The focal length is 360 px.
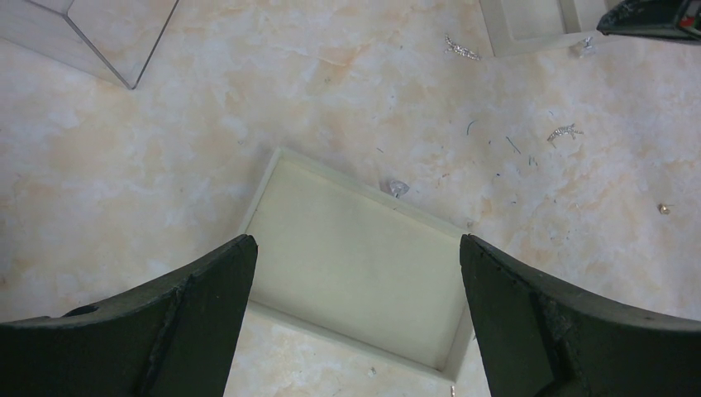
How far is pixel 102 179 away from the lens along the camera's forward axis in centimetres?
28.4

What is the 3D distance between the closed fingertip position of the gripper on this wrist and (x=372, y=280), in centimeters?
18.9

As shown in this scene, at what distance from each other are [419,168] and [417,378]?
20.1cm

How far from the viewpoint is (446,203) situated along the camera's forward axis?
0.358 metres

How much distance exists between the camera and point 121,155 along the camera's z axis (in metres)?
0.289

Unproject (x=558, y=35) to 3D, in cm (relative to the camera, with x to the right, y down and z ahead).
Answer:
(21.7, -17.5, 38.0)

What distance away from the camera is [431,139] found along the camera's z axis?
36.1 cm

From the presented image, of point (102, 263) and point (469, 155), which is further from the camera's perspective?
point (469, 155)

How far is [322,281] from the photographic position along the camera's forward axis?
1.042 feet

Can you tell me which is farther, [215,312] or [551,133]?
[551,133]

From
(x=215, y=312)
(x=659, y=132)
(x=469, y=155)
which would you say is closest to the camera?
(x=215, y=312)

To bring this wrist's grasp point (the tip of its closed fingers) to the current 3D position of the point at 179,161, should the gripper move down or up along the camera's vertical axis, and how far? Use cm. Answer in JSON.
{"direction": "up", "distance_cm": 5.0}

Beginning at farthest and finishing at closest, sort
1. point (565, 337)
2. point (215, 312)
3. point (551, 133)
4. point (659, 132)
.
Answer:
point (659, 132), point (551, 133), point (215, 312), point (565, 337)

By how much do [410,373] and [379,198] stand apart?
0.546 ft

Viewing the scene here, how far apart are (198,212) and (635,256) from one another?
1.561 feet

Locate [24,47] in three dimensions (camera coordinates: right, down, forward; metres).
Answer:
(-0.262, -0.119, 0.279)

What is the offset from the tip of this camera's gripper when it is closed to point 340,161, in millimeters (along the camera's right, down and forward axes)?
(-14, -54, 186)

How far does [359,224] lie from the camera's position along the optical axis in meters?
0.331

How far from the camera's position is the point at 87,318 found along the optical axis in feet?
0.212

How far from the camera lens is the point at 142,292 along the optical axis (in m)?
0.087

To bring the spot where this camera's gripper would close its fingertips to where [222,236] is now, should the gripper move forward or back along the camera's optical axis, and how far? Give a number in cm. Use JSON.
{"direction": "forward", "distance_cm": 15.4}

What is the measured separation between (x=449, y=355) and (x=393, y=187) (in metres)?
0.169

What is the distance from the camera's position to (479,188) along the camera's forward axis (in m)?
0.369

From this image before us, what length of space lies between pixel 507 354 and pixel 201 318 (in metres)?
0.087

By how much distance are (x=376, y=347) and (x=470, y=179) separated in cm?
19.0

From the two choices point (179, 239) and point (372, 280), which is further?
point (372, 280)

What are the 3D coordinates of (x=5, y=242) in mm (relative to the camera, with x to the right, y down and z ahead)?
(-263, 33, 265)
